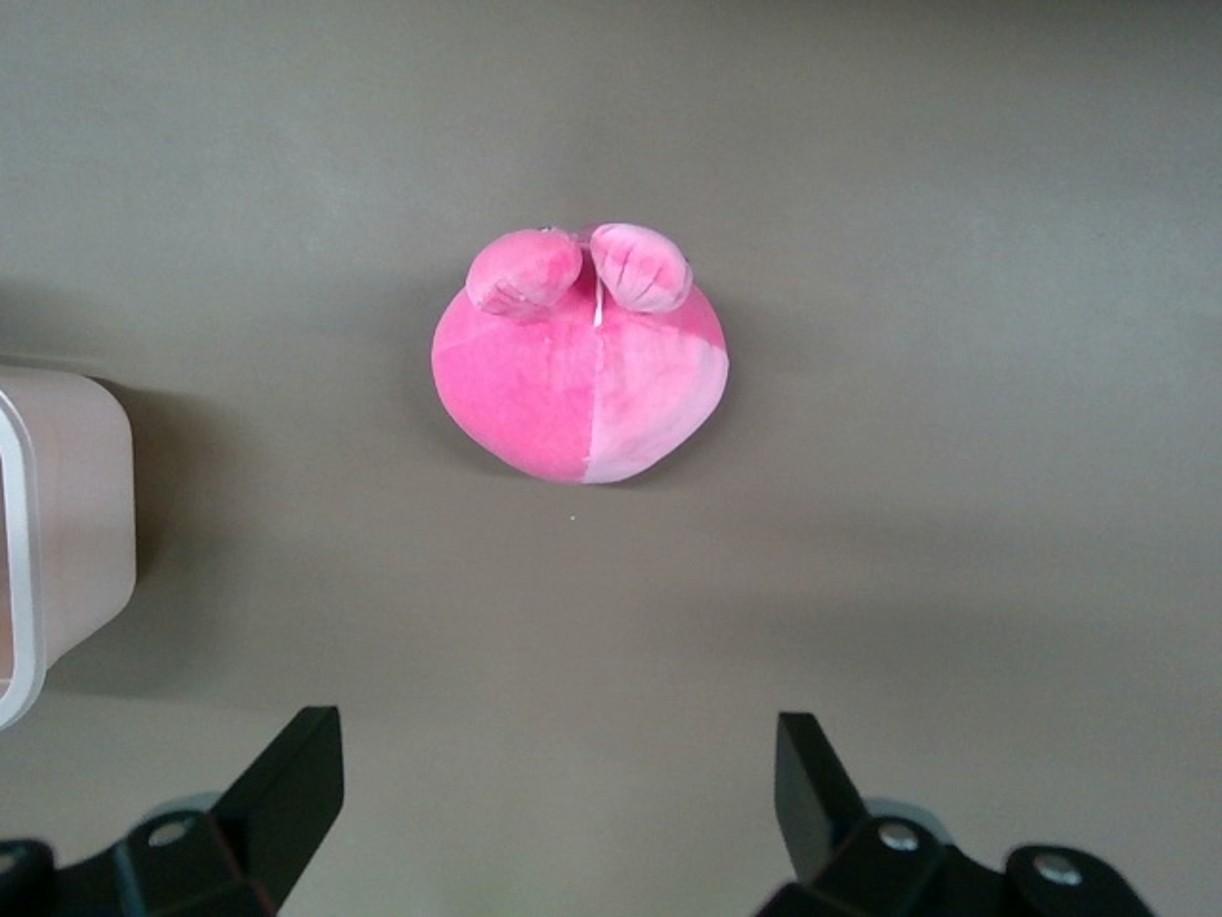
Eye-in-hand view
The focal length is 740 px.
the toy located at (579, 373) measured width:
186 millimeters
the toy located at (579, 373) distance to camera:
409 millimeters
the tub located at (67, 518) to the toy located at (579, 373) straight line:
339 millimeters
